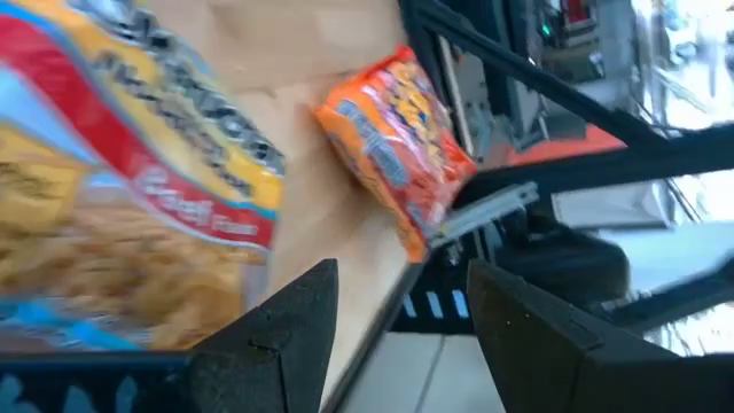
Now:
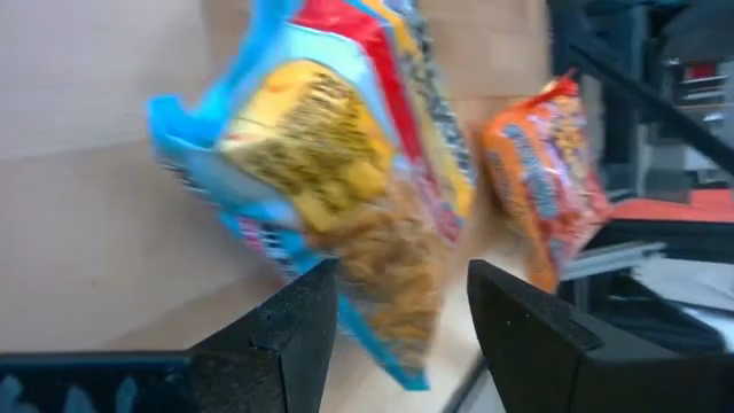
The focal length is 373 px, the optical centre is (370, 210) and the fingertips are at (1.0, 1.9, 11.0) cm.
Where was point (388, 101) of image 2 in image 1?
[64, 115]
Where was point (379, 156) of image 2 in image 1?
[45, 183]
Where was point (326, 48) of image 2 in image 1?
out of view
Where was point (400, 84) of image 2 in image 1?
[94, 91]
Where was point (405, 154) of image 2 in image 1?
[111, 169]
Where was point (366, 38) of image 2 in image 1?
[15, 48]
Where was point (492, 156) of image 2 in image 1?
[332, 136]
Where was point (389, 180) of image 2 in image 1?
[74, 205]
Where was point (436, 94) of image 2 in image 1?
[203, 89]
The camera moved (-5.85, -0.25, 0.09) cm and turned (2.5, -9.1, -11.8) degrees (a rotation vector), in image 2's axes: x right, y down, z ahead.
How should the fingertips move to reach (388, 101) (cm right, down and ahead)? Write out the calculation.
In image 1: (64, 115)
Lens distortion: small
Without the rotation = (64, 115) rotated by (-2.5, 9.1, 11.8) degrees = (175, 93)
Shift in x = 175 - 388 = -213 px
Pixels from centre = 175 - 370 = -195 px
Depth = (focal length × move right - pixels from centre × move ahead) / shift = (373 × (-5.85) - (-195) × 0.09) / (-213) = (-2182.05 - (-17.55)) / (-213) = -2164.5 / (-213) = 10.2 cm
Right of the camera = (x - centre x) × depth / focal length = (388 - 370) × 10.2 / 373 = 0.5 cm
Down from the camera = (y - centre y) × depth / focal length = (101 - 210) × 10.2 / 373 = -3.0 cm
From the fingertips = (right, down, depth) - fingertips = (0.5, -3.0, 10.2) - (1.0, 1.9, 11.0) = (-0.5, -4.9, -0.8) cm
Between the fingers? no
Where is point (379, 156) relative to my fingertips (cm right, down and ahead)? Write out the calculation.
In image 1: (45, 183)
Lens distortion: small
Without the rotation = (45, 183) rotated by (-2.5, 9.1, 11.8) degrees = (147, 149)
Shift in x = 147 - 379 = -232 px
Pixels from centre = 147 - 370 = -223 px
Depth = (focal length × move right - pixels from centre × move ahead) / shift = (373 × (-5.85) - (-223) × 0.09) / (-232) = (-2182.05 - (-20.07)) / (-232) = -2161.98 / (-232) = 9.3 cm
Right of the camera = (x - centre x) × depth / focal length = (379 - 370) × 9.3 / 373 = 0.2 cm
Down from the camera = (y - centre y) × depth / focal length = (156 - 210) × 9.3 / 373 = -1.3 cm
From the fingertips = (right, down, depth) - fingertips = (0.2, -1.3, 9.3) - (1.0, 1.9, 11.0) = (-0.8, -3.2, -1.7) cm
Between the fingers? no
